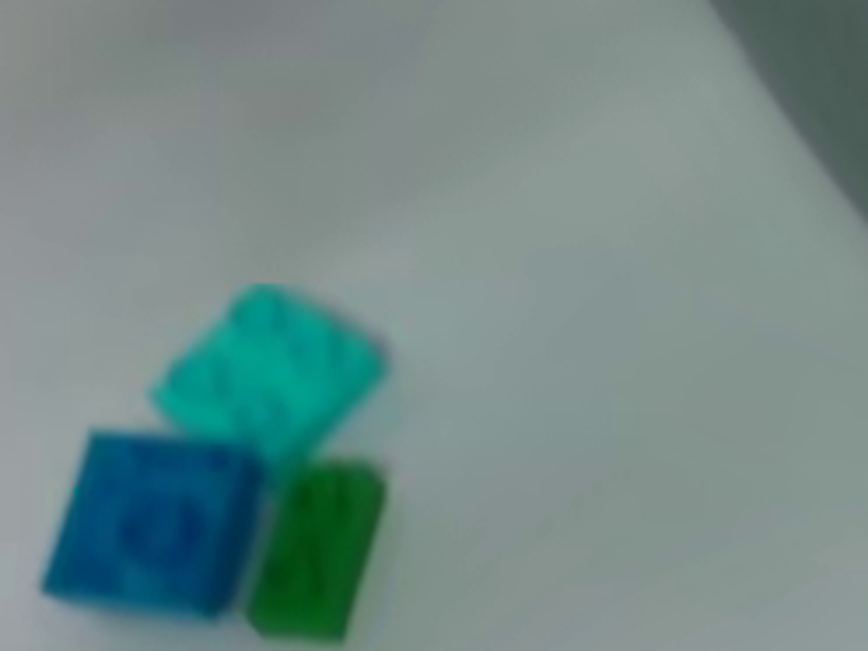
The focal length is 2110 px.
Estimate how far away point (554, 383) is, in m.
0.379
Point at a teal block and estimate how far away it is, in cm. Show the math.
Location: (285, 365)
Edge pixels: (212, 440), (330, 315)
Apparent size = √((330 − 212)² + (440 − 315)²) = 172 px
Actual size ≈ 3.1 cm
Distance from the camera = focal length × actual size / apparent size = 2110 × 3.1 / 172 = 38.0 cm
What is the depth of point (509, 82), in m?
0.419
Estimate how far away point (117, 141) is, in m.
0.437
